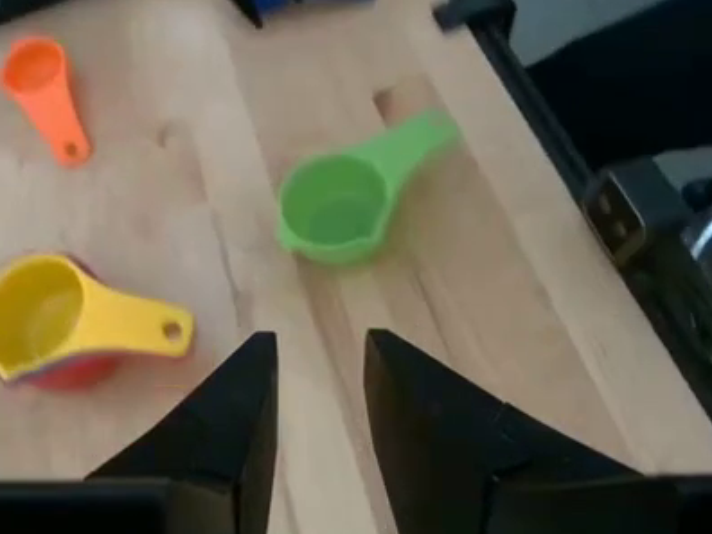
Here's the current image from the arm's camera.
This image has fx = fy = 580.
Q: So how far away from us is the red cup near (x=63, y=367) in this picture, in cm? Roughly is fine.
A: 32 cm
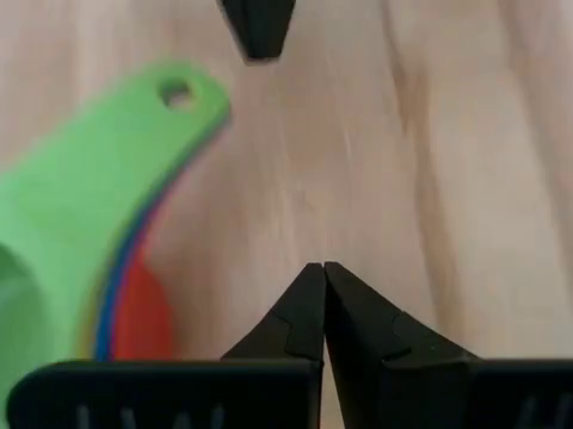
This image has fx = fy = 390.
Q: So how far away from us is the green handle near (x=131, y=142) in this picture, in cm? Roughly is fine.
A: 10 cm
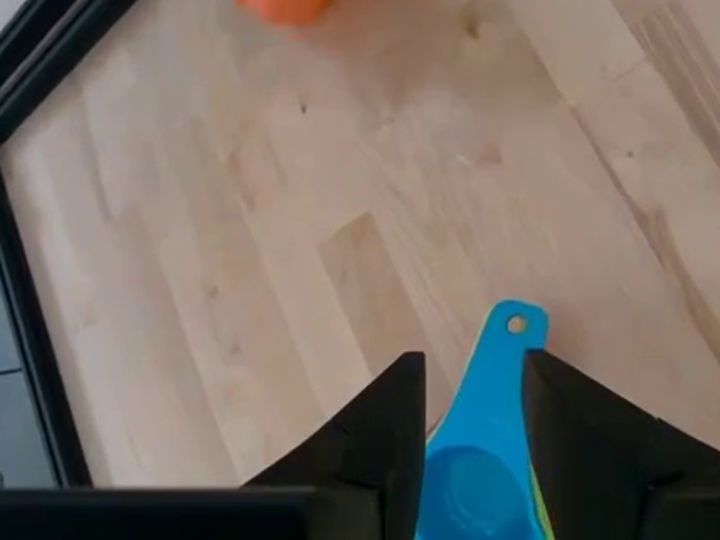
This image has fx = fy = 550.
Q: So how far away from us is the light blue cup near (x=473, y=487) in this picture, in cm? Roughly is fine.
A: 26 cm
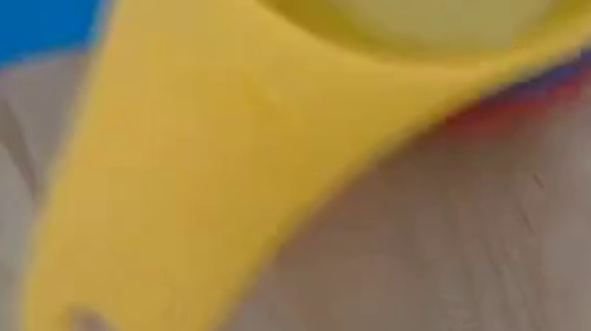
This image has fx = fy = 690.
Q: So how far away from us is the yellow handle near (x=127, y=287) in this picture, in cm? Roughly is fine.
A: 10 cm
